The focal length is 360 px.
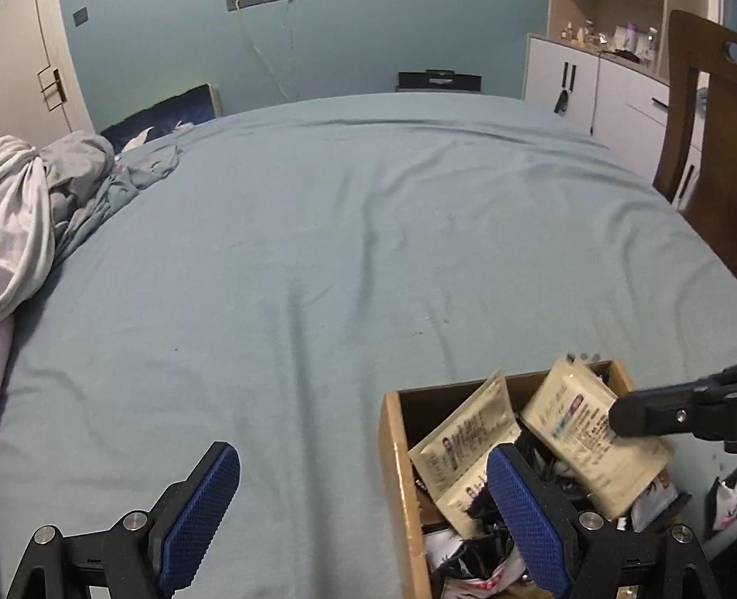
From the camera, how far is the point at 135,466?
0.226 m

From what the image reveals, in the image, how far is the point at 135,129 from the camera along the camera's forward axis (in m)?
1.418

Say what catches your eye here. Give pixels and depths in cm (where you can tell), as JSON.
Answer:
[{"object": "blue bed sheet", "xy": [311, 272], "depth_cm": 37.5}, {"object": "cream packet", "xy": [571, 411], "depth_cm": 15.3}, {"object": "wooden chair", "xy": [716, 127]}, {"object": "open cardboard box", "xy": [398, 475], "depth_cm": 16.1}]

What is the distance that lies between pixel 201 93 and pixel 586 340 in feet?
6.059

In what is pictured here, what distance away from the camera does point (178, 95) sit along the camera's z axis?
1399 mm

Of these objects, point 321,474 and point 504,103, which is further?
point 504,103

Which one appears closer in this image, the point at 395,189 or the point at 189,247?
the point at 189,247

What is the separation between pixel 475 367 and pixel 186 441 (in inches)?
9.80

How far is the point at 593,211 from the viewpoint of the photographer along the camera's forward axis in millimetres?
470

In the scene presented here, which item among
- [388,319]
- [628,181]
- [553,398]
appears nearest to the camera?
[553,398]

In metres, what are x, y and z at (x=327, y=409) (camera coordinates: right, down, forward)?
(-0.032, 0.084, 0.265)

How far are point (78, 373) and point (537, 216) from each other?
607mm

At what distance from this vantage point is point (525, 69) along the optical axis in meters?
1.575

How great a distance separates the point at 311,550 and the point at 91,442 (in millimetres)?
229

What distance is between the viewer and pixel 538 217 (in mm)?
450

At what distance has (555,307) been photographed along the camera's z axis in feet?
1.106

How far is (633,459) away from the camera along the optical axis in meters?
0.125

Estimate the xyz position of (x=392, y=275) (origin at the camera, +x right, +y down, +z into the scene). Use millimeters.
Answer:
(24, -25, 368)
